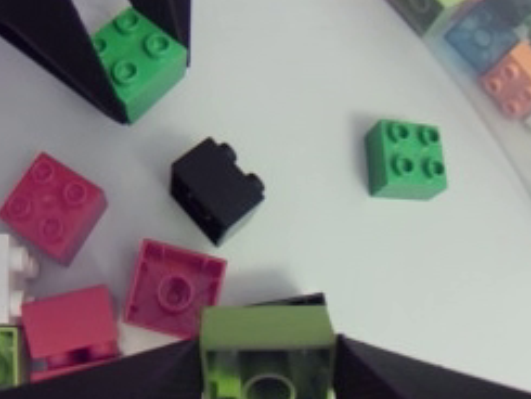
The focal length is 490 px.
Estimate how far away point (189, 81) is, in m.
0.221
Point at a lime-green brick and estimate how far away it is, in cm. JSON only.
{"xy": [263, 343], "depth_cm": 10.7}
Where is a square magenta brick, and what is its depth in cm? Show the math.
Position in the image: (176, 285)
Endpoints: (132, 280), (216, 301)
Size in pixels = √((216 − 132)² + (301 − 280)²) = 87 px
Real size ≈ 3.2 cm
Depth = focal length × real size ÷ size in pixels = 490 × 3.2 ÷ 87 = 18.0 cm
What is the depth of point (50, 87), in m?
0.205
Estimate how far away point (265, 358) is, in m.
0.113
